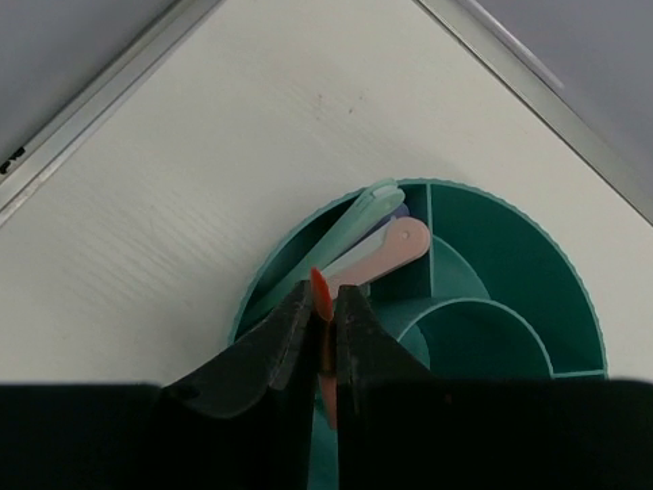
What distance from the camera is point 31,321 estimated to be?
0.243 meters

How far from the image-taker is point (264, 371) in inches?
3.42

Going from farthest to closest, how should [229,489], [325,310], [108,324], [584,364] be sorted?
[108,324]
[584,364]
[325,310]
[229,489]

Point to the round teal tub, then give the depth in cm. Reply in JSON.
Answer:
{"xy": [517, 268], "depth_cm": 22.2}

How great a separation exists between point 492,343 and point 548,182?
0.172m

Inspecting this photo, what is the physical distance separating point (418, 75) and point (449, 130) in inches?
1.47

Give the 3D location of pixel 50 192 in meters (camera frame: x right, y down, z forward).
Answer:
(-0.129, -0.024, 0.251)

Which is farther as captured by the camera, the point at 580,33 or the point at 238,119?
the point at 580,33

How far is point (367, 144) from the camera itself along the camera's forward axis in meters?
0.294

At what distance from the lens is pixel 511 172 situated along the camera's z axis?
31.5cm

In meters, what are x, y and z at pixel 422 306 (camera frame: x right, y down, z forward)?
(0.031, 0.020, 0.170)

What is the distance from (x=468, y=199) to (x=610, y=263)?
0.177 metres

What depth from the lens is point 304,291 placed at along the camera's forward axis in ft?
0.447

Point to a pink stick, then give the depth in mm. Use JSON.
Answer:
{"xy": [395, 248], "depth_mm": 189}

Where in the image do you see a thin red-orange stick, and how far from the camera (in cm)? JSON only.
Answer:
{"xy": [319, 291], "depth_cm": 14.1}

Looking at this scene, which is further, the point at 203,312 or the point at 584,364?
the point at 203,312

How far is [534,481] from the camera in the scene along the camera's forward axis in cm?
3.0

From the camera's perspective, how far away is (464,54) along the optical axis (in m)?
0.317

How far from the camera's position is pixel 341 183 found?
287mm

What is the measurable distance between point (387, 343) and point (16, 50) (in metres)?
0.228
